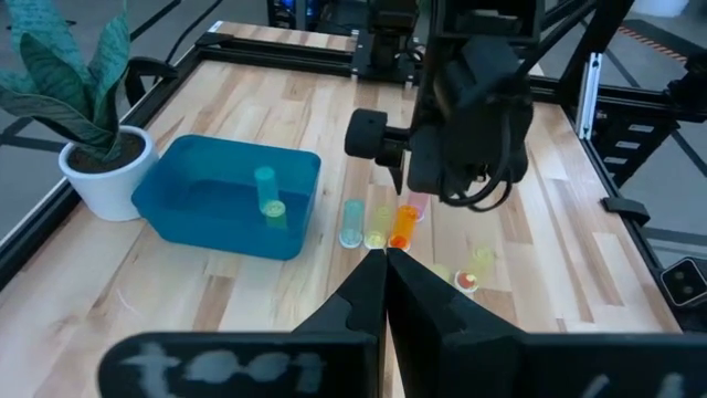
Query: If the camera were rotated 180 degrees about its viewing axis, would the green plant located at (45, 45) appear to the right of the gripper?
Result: Yes
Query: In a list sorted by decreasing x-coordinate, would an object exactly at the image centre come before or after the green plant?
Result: Before
